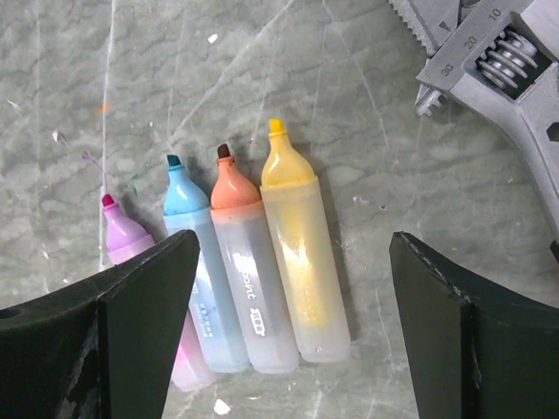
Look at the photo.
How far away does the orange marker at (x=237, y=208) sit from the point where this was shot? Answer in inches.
6.6 inches
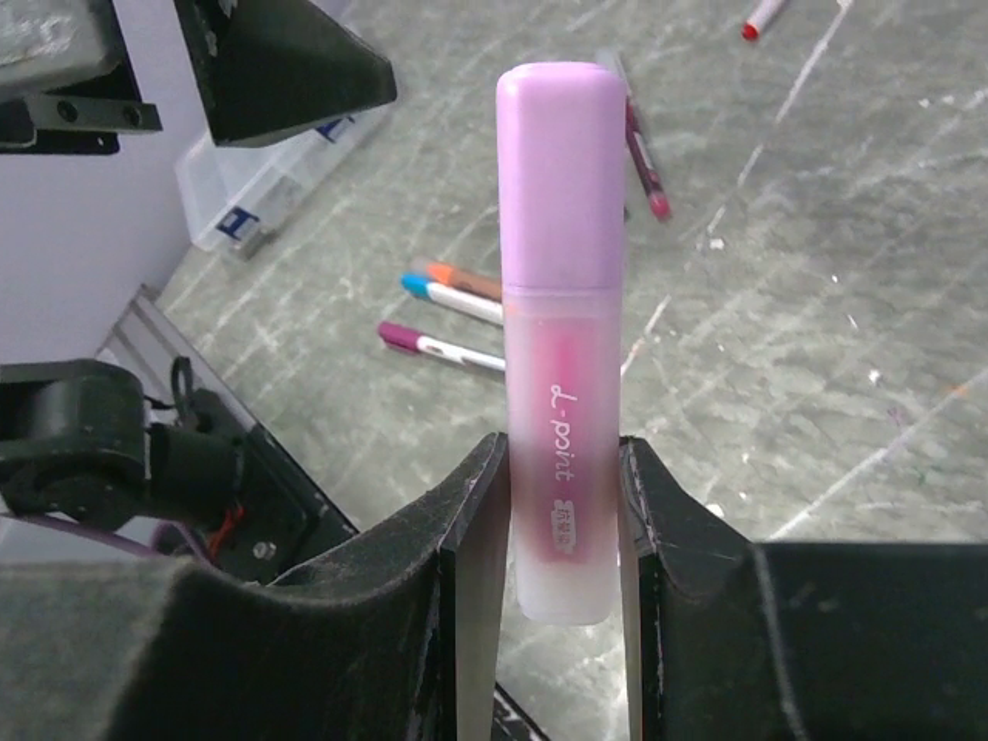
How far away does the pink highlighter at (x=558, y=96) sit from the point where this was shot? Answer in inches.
4.6 inches
